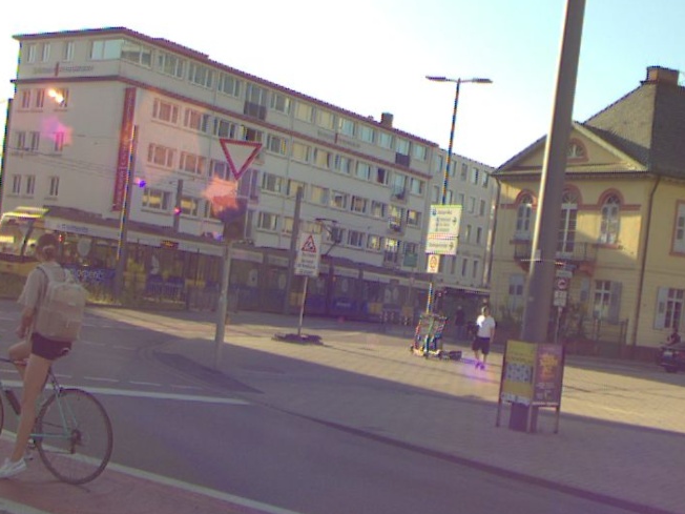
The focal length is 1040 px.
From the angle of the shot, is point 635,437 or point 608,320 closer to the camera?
point 635,437

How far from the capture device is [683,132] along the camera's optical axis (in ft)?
182

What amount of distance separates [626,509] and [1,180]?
219ft

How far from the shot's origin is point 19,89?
231 ft

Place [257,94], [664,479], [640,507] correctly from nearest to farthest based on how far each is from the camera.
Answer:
[640,507] < [664,479] < [257,94]

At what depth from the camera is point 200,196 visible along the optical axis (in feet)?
236

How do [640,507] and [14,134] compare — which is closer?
[640,507]

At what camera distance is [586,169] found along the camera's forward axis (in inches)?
2114

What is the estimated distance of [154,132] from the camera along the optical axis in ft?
223

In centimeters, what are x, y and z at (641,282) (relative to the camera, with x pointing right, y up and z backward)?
(1458, -121, -5133)

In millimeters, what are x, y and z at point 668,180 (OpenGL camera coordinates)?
(15785, 3553, -51342)

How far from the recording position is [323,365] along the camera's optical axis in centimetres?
2407

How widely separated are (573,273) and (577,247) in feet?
4.37

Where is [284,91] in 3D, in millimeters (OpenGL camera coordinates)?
(-4451, 11865, -78279)

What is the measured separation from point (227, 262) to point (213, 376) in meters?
33.1

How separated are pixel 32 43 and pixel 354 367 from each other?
5260cm

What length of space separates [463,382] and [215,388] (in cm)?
985

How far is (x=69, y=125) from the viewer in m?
67.2

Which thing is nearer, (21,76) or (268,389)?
(268,389)

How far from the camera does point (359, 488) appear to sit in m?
9.11

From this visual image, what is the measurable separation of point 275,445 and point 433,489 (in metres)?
2.17

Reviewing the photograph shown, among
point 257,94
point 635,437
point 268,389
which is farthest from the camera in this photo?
point 257,94

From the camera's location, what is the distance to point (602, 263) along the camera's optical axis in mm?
52644
